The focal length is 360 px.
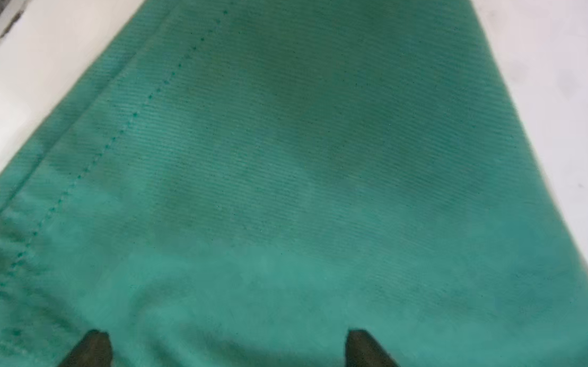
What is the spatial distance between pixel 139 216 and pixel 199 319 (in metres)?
0.045

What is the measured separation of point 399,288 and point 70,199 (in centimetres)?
12.6

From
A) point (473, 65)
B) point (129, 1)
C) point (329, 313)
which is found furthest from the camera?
point (329, 313)

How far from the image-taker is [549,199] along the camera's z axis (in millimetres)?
148

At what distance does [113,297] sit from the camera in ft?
0.421

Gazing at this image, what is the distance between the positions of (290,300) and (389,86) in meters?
0.082

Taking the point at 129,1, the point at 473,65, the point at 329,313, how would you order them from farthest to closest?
the point at 329,313
the point at 473,65
the point at 129,1

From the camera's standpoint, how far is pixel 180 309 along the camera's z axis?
0.135m

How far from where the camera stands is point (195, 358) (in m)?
0.142

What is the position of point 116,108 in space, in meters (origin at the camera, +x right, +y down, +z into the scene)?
(-0.060, -0.024, 0.109)

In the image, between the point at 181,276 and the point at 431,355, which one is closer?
the point at 181,276

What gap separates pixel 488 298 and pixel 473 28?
0.092 metres

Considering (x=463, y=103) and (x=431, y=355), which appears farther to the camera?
(x=431, y=355)

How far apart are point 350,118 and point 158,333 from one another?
0.105 metres

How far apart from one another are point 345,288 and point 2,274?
12.6 centimetres

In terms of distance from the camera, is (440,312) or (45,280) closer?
(45,280)

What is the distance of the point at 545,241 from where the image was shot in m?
0.150

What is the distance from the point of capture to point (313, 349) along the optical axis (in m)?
0.152

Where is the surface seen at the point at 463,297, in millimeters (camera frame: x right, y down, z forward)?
(61, 39, 152)

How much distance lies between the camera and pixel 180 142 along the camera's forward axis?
0.118 m

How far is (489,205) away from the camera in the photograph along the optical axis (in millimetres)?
142

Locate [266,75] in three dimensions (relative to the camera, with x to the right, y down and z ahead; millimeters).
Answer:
(-10, -34, 117)

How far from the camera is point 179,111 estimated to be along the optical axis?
11.5 cm
